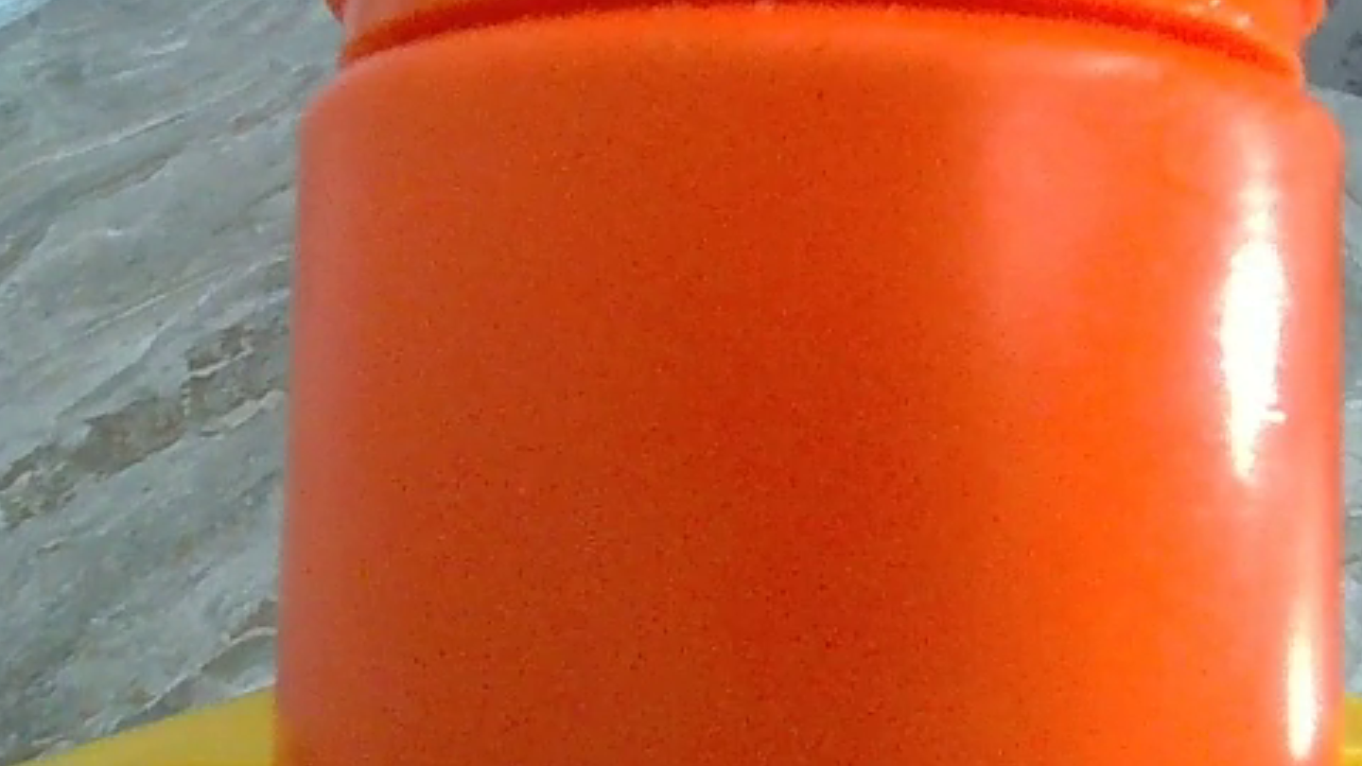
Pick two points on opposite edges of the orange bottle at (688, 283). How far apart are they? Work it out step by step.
Physical size ≈ 5.0 cm
Edge pixels: (296, 283), (1337, 283)
Size in pixels = 1337 − 296 = 1041 px
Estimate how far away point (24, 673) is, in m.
0.315
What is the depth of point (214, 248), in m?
0.441
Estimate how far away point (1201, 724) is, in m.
0.046
